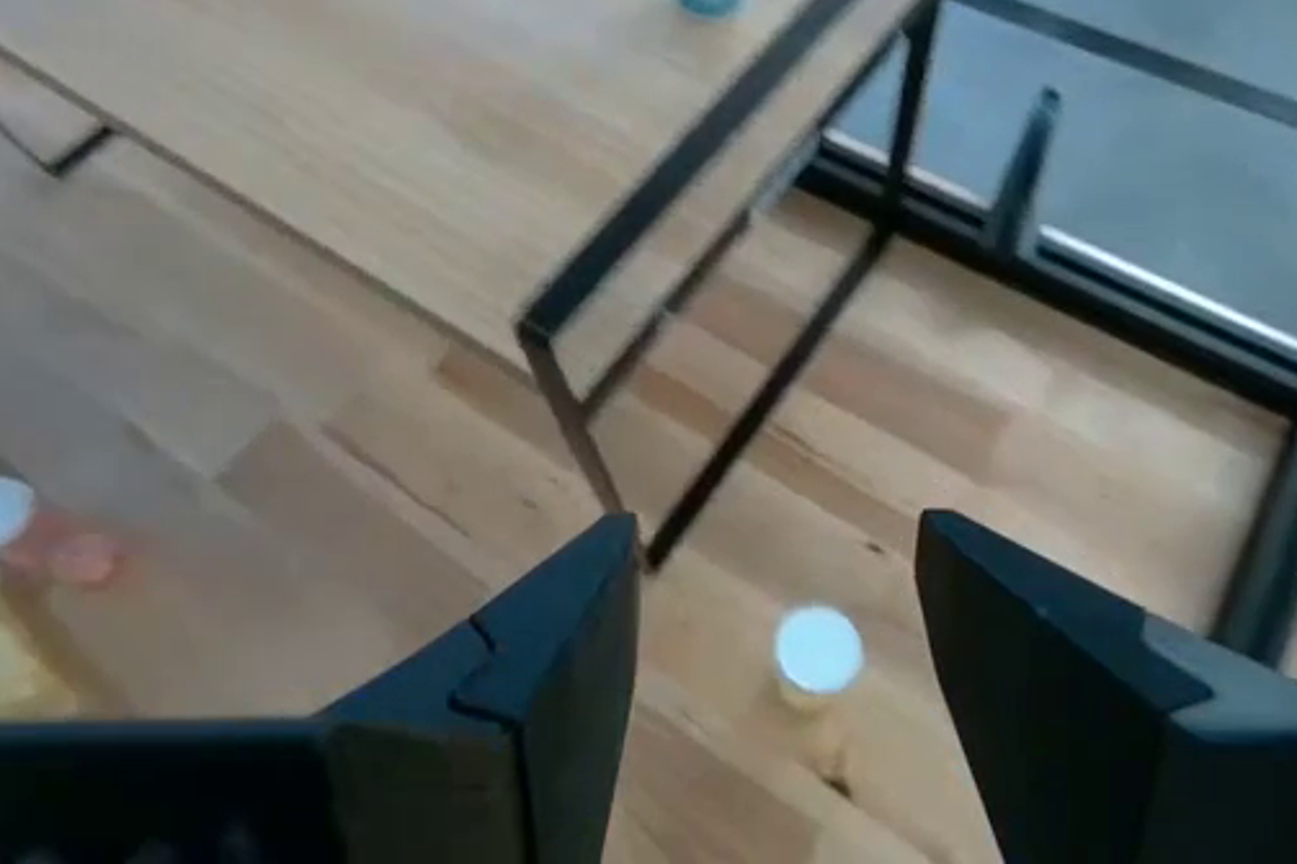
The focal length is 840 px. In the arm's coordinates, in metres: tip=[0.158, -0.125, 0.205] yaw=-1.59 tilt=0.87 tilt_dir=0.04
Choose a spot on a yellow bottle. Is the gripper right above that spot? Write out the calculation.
Yellow bottle: pixel (818, 664)
Going straight down, the gripper lands at: (784, 752)
Error right in the image ≈ 0.011 m
Error up in the image ≈ 0.018 m
Image right, in the arm's axes = (cos(yaw), sin(yaw)) = (cos(-1.59), sin(-1.59)) = (-0.019, -1.000)
Image up, in the arm's axes = (-sin(yaw), cos(yaw)) = (1.000, -0.019)
Move = error right × image right + error up × image up = 0.011 × (-0.019, -1.000) + 0.018 × (1.000, -0.019) = (0.018, -0.011) m
New position = tip + move = (0.158, -0.125) + (0.018, -0.011) = (0.176, -0.136) m
Distance to move = √(0.018² + (-0.011)²) = 0.021 m
Lined up (within 0.02 m)? 0.021 ≥ 0.02, so no
